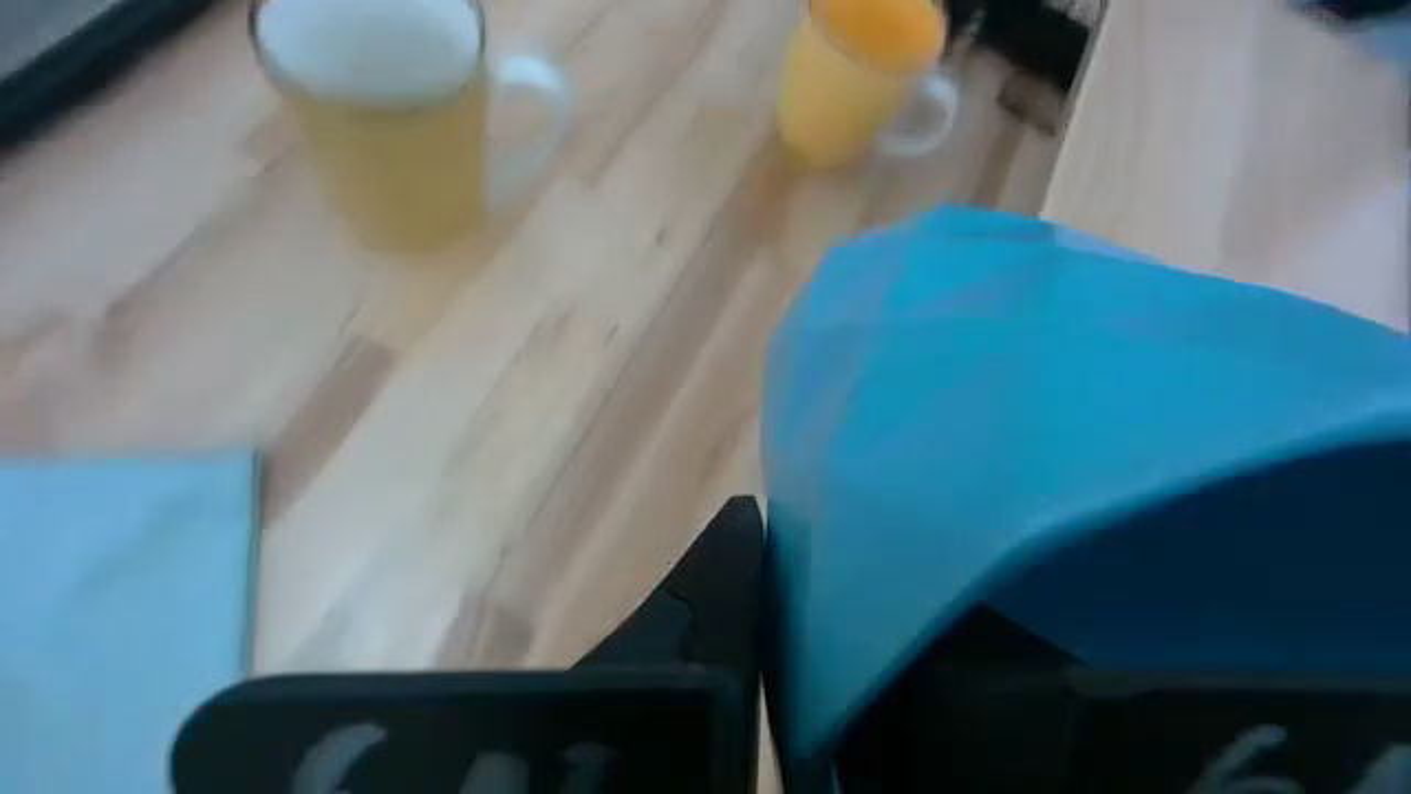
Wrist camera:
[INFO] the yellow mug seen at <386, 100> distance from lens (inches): 11.7
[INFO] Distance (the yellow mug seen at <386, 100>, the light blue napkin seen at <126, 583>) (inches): 9.1
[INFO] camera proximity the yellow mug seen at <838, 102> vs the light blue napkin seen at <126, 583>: light blue napkin
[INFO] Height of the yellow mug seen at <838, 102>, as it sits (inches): 3.9
